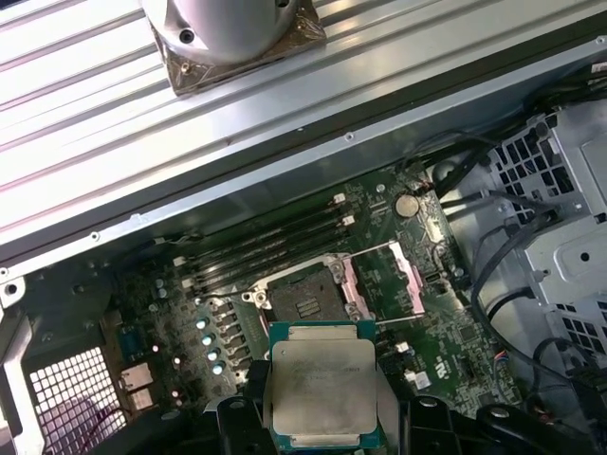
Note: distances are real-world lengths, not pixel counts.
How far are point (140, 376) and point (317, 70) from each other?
0.315m

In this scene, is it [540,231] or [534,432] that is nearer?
[534,432]

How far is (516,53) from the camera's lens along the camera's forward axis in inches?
7.54

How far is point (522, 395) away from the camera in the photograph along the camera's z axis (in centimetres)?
32.9

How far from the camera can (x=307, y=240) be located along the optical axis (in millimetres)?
333

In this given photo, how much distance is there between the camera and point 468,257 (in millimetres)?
344

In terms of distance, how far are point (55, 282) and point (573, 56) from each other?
1.041ft

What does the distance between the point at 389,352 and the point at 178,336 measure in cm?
18.3

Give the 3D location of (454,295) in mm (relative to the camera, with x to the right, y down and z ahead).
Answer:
(135, 56, 329)

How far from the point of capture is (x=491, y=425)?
10.5 cm

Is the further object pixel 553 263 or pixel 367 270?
pixel 367 270

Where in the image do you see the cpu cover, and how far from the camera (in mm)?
(383, 279), 331 mm

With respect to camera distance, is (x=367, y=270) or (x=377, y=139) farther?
(x=367, y=270)

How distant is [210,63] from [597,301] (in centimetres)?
38.5

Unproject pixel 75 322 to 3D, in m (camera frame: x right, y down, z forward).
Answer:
(-0.152, 0.061, 0.251)

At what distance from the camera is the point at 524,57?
0.191 metres

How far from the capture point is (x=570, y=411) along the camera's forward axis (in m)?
0.314

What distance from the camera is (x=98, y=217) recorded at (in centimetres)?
18.9
